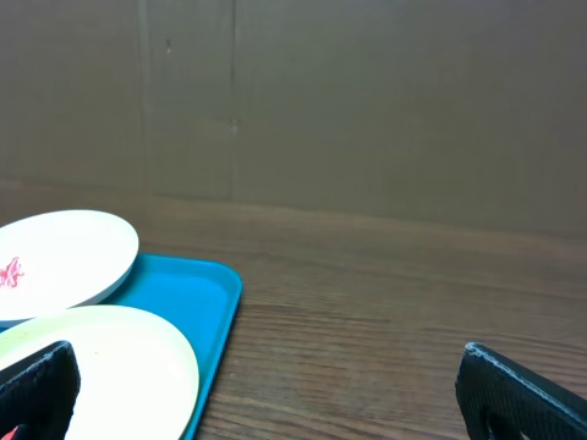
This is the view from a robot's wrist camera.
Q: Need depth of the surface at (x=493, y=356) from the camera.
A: Approximately 9 centimetres
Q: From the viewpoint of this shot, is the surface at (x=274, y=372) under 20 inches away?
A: Yes
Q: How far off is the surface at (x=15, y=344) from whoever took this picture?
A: Approximately 31 centimetres
